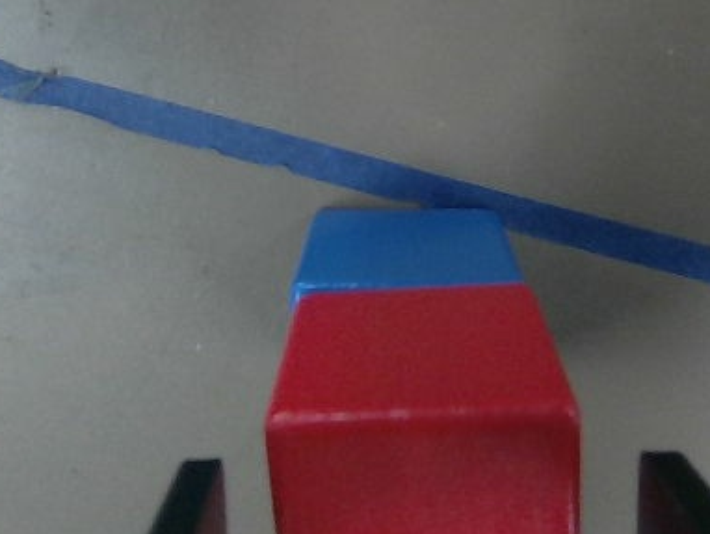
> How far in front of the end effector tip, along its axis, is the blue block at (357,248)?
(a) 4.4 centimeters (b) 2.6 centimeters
(a) 4.4 centimeters
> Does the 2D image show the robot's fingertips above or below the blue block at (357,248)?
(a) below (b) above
(a) below
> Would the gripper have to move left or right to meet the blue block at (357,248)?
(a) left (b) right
(a) left
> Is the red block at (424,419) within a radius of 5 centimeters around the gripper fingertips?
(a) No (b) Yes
(b) Yes
